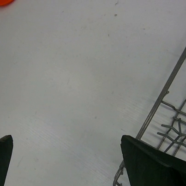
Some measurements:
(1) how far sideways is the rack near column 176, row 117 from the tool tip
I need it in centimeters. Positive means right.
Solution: +20.8
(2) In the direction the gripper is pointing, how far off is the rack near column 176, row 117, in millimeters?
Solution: 134
